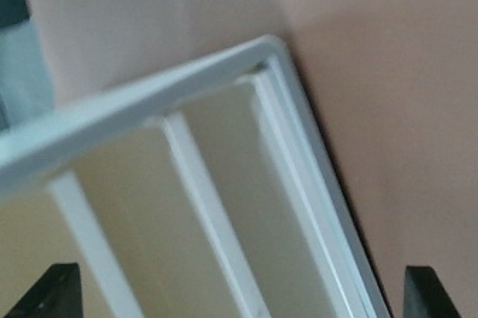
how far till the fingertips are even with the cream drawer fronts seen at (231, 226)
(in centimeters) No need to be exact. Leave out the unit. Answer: 15
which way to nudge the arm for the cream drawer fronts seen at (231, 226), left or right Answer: left
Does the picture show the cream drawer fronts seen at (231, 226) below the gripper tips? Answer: no
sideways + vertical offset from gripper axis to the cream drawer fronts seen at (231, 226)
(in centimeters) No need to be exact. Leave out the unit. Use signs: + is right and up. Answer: (-2, -3)
